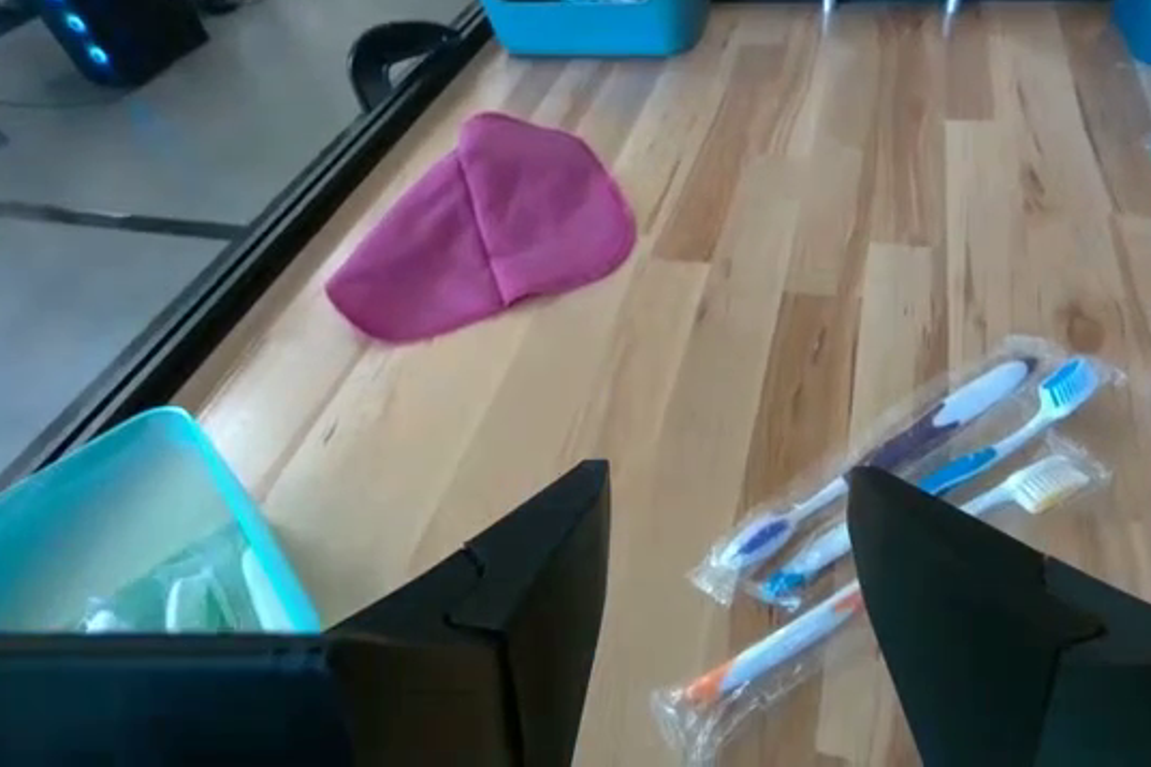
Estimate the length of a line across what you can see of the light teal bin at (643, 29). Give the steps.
True size ≈ 18.1 cm
Edge pixels: (492, 25), (703, 25)
Size in pixels = 703 - 492 = 211 px
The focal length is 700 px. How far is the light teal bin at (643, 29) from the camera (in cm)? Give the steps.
Distance from the camera = focal length * true size / size in pixels = 700 * 18.1 / 211 = 60.0 cm
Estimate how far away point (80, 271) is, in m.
2.128
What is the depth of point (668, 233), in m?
0.434
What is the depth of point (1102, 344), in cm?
33.8
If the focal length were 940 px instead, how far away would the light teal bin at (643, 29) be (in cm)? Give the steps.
Distance from the camera = focal length * true size / size in pixels = 940 * 18.1 / 211 = 80.6 cm
